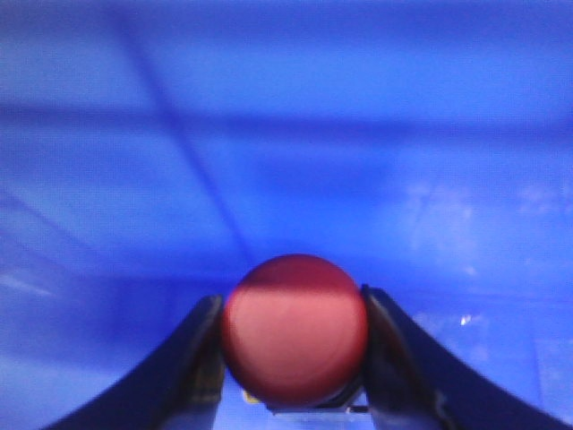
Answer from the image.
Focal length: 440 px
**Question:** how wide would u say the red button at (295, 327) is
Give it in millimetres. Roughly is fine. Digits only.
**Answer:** 34

